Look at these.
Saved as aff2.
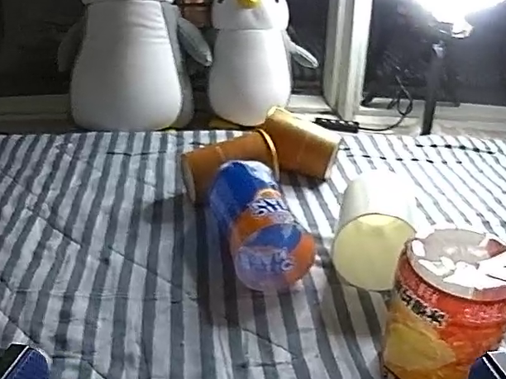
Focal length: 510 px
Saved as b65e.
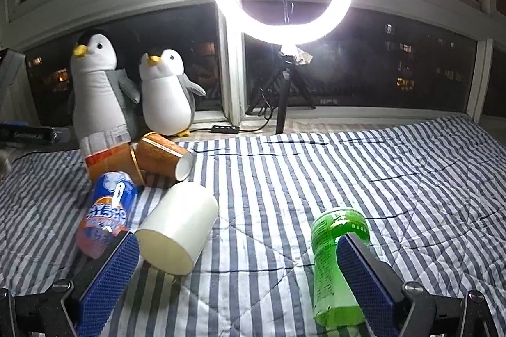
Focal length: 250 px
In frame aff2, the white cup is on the right.
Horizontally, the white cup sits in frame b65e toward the left.
